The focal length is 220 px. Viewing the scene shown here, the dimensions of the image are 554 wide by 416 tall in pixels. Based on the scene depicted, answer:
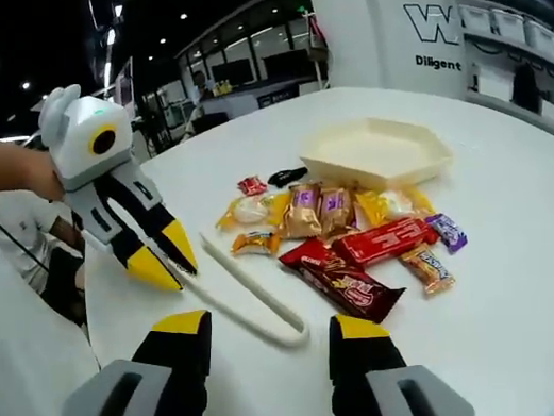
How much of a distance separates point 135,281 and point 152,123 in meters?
0.854

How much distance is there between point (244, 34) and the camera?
3355mm

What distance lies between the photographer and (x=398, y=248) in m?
0.151

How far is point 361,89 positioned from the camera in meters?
0.890

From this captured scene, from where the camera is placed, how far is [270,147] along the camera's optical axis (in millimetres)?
415

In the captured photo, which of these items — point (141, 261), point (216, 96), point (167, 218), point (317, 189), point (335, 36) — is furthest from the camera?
point (216, 96)

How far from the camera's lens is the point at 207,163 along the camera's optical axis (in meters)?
0.418

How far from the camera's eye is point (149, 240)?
0.245m

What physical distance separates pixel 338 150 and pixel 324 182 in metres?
0.098

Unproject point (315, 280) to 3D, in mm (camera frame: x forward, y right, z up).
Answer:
(152, 28, -51)

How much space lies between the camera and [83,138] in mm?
112

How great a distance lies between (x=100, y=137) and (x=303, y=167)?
0.787 feet

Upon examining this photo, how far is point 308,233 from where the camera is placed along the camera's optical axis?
194 mm

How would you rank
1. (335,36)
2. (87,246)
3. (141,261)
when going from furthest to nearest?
(335,36), (87,246), (141,261)

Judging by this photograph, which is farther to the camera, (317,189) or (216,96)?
(216,96)

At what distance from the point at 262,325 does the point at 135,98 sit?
82.1 cm

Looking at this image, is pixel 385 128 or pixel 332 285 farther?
pixel 385 128

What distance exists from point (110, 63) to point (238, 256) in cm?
583.6

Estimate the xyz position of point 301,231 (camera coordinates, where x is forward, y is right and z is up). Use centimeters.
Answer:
(19.7, 2.2, -2.1)

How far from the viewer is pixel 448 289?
12.1 centimetres

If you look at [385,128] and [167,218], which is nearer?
[167,218]

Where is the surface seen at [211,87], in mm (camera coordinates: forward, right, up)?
(2597, -858, 1611)

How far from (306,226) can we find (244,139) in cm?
36.1
